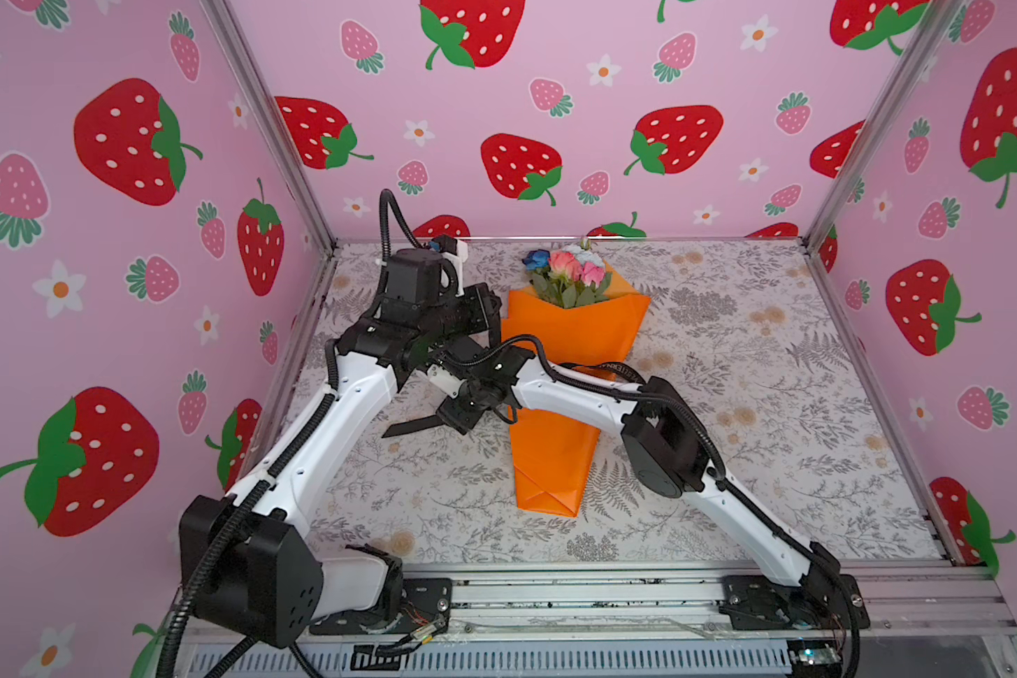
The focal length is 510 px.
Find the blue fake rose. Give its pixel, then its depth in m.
(536, 259), 1.139 m
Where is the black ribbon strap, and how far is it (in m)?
(437, 422), 0.947 m
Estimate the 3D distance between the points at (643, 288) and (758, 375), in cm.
30.1
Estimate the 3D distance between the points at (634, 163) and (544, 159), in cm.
19.9
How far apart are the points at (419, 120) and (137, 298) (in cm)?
58.0
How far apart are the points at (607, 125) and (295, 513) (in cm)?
88.8
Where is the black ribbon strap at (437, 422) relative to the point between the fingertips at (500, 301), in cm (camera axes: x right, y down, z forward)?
-12.9, 22.8, 13.9
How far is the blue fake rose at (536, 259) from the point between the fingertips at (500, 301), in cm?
34.6
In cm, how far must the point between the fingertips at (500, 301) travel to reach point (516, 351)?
10.0
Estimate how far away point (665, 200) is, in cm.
119.4
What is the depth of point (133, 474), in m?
0.685
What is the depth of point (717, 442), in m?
0.919
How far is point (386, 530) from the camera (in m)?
0.827
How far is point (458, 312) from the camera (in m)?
0.692
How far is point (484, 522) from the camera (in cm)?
83.6
